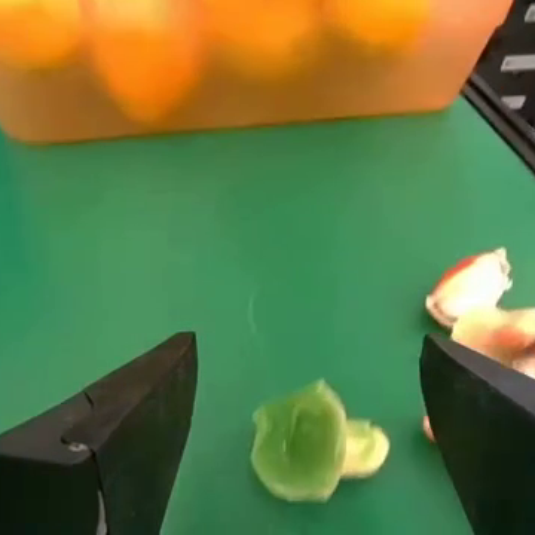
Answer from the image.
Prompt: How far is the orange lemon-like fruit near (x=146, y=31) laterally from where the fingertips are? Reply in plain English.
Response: The TCP must translate sideways to align with the orange lemon-like fruit near (x=146, y=31), by 60 millimeters to the left.

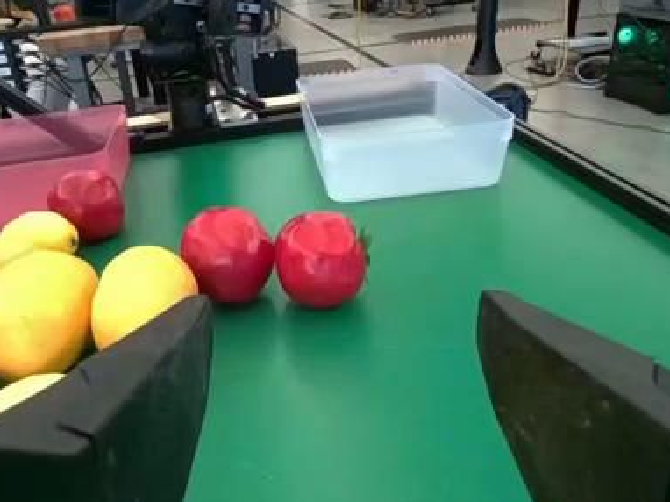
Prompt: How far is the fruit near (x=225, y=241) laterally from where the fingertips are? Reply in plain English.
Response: The TCP must translate sideways to align with the fruit near (x=225, y=241), by 52 millimeters to the left.

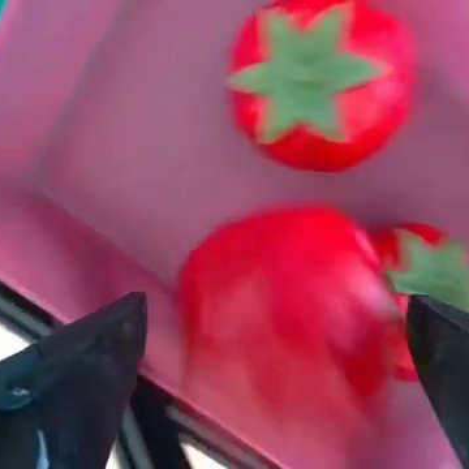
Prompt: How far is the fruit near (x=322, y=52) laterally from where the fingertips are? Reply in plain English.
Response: The TCP must translate sideways to align with the fruit near (x=322, y=52), by 24 millimeters to the right.

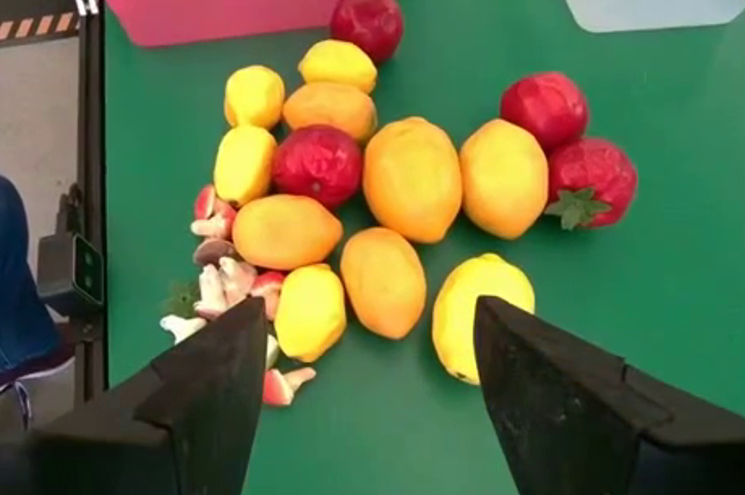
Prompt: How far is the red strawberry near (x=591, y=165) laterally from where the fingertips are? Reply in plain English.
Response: The TCP must translate sideways to align with the red strawberry near (x=591, y=165), by 192 millimeters to the right.

